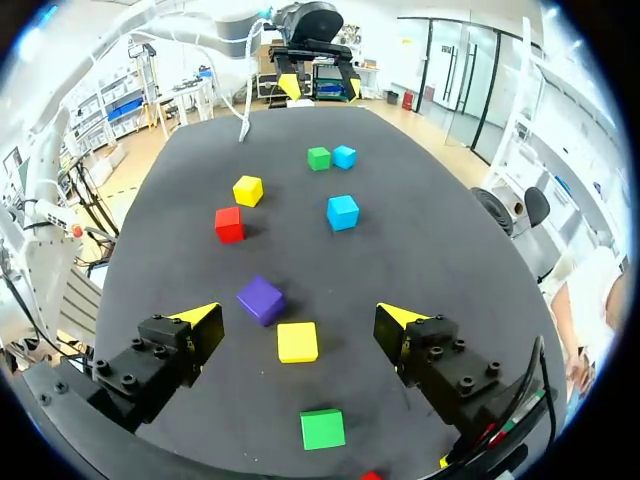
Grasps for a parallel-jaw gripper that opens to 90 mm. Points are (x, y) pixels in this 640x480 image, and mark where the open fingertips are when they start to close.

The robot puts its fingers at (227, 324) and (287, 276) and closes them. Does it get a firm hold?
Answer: Yes

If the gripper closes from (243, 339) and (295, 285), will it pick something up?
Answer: Yes

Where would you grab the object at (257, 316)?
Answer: [[243, 325], [282, 287]]

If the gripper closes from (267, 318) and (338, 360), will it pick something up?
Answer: No

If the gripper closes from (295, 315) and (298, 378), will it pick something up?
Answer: Yes

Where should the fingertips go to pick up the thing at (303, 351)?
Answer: [[268, 347], [326, 343]]

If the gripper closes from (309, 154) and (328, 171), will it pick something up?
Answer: Yes

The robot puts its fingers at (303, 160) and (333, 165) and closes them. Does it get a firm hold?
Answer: Yes

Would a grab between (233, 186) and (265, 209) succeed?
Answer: Yes

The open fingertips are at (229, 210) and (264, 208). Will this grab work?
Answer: No

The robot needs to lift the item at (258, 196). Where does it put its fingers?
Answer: [[226, 200], [271, 188]]

